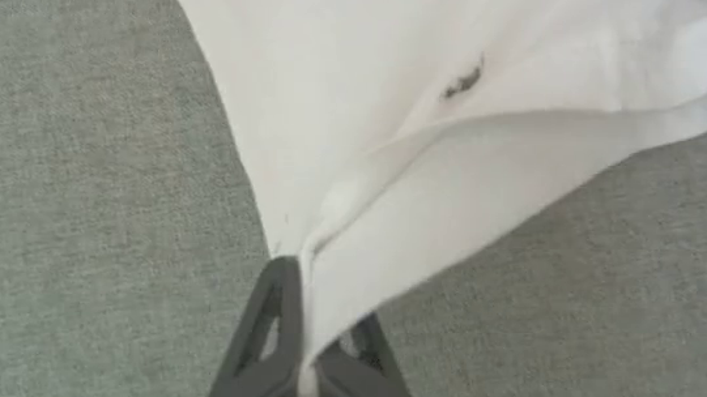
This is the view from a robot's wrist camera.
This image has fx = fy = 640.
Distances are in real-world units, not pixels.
Query: How far would I have to move to get from pixel <595, 367> to pixel <633, 366> in a straight line?
Result: Best guess: 1 cm.
Query: How far would I have to move to get from pixel <196, 367> to pixel <397, 320> in a straight line?
Result: Best guess: 5 cm.
Query: How far would I have to move to get from pixel <664, 1> to pixel <208, 192> in a straight line?
Result: Best guess: 14 cm.
